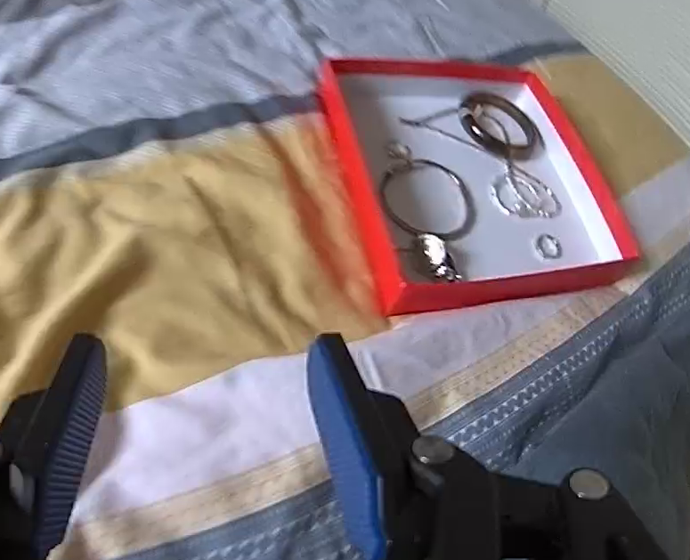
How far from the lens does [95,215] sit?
30.3 centimetres

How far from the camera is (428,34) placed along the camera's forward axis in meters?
0.51

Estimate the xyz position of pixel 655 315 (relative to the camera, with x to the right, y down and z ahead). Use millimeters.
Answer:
(244, 35, 375)

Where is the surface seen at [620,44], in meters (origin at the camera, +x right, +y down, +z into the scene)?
(0.698, -0.518, 1.114)

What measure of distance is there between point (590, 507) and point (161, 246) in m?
0.27

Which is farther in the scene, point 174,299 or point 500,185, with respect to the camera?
point 500,185

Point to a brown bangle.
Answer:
[501,130]

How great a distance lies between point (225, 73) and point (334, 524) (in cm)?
33.4

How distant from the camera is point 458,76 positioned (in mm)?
446

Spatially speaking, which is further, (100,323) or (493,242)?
(493,242)

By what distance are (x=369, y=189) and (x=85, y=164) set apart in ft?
0.60

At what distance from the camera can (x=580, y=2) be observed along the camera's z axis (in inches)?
45.53

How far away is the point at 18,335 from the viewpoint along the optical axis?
0.807ft

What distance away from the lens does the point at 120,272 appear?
28.3 centimetres

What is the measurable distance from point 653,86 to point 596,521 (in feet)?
4.32

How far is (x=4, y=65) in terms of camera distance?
1.148 feet

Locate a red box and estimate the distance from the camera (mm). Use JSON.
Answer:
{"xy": [363, 192], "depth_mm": 344}

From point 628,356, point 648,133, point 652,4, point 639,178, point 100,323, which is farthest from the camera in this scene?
point 652,4

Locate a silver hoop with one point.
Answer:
[426, 197]

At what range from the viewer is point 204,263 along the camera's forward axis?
303mm
